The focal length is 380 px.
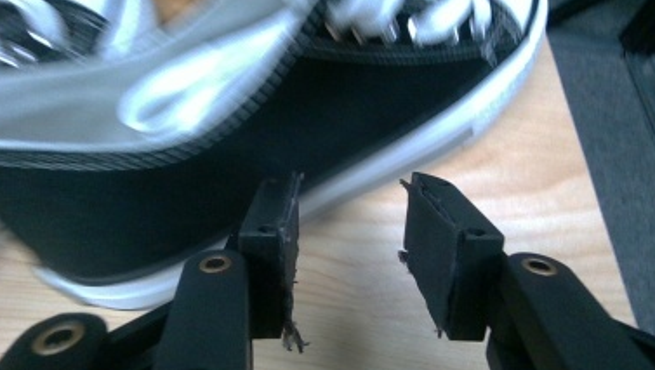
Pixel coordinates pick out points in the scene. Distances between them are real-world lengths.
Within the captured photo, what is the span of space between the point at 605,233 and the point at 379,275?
98mm

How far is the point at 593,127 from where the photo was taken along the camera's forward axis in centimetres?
97.3

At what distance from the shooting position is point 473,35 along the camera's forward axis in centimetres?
15.6

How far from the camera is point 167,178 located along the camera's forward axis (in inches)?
4.73

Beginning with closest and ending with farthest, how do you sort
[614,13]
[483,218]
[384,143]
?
[483,218], [384,143], [614,13]

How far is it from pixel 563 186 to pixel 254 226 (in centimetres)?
15.5

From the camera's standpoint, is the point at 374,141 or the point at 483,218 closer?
the point at 483,218

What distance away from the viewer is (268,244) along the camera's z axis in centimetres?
7.2

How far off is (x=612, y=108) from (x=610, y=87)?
80mm

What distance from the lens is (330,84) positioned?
0.435 ft

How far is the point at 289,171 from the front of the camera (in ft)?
0.43

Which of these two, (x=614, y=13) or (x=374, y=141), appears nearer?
(x=374, y=141)

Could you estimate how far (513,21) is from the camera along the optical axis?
0.17 meters

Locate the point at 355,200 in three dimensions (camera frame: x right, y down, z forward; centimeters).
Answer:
(1.2, 0.7, 16.3)

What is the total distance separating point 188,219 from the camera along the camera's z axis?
124 mm

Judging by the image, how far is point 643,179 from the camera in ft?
2.94

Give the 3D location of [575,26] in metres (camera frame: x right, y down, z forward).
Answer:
(0.761, -0.485, 1.177)

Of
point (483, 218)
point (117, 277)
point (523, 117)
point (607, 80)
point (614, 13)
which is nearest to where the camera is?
point (483, 218)

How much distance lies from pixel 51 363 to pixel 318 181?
3.95 inches

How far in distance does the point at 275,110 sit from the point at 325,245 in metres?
0.06

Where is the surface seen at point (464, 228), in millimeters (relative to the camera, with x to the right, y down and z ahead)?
(27, 9, 76)

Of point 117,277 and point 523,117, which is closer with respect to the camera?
point 117,277

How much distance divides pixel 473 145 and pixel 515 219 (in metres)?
0.04
